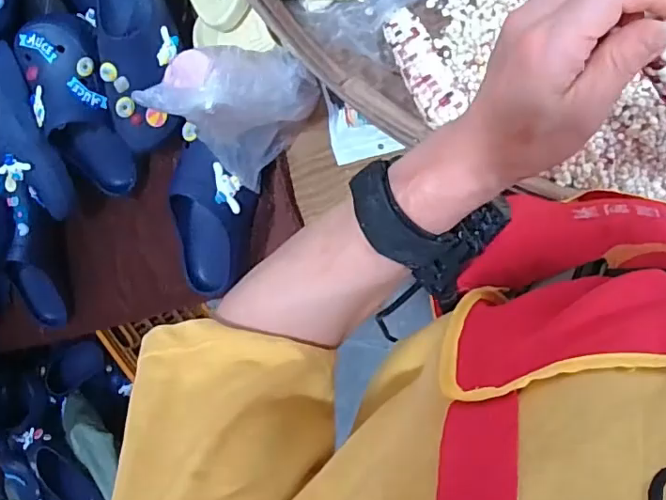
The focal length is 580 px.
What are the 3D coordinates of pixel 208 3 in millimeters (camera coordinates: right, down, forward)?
(-165, -292, 647)

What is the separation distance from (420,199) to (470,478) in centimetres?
14.5

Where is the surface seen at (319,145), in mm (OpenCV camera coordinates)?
(-19, -127, 700)

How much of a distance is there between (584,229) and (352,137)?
1.203 feet

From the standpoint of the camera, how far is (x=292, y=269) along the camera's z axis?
30.8 centimetres

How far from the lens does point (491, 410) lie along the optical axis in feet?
0.571

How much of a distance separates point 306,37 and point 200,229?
0.896ft

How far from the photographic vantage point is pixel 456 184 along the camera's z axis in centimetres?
26.1

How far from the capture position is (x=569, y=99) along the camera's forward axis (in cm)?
21.4

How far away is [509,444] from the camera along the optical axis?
16.2cm

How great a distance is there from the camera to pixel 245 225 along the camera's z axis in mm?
716

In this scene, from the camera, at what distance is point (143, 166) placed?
2.550 feet

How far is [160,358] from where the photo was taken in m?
0.299

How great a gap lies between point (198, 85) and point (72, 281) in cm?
56.4

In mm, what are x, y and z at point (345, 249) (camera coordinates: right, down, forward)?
(6, 0, 296)

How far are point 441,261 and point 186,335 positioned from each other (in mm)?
149

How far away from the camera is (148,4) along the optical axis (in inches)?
25.01

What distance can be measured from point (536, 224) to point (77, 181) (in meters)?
0.643
